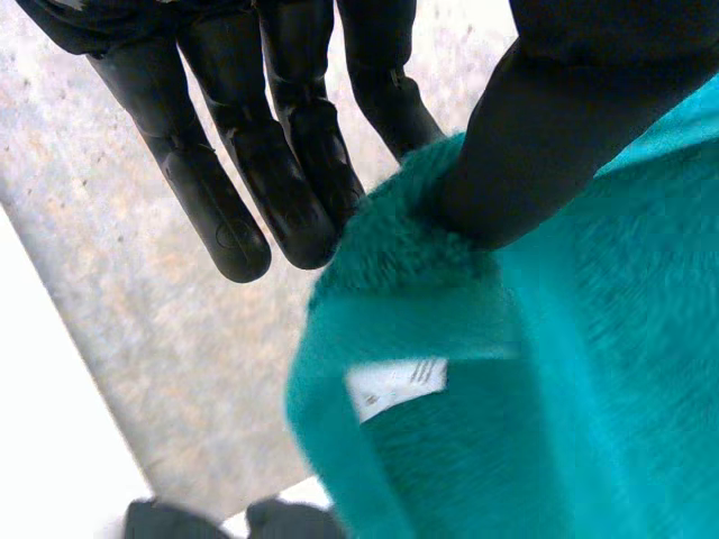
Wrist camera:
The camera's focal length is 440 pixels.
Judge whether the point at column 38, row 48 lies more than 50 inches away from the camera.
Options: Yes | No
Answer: No
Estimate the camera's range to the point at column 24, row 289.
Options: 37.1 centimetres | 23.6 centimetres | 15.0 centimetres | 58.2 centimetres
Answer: 58.2 centimetres
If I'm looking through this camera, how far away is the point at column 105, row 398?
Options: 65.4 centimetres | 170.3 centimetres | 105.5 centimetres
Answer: 65.4 centimetres
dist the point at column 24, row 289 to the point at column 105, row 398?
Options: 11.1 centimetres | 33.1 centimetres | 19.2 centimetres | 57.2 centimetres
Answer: 19.2 centimetres
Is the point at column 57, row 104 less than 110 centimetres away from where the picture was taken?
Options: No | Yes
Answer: Yes
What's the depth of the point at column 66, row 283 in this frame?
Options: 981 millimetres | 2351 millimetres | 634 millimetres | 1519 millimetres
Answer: 634 millimetres
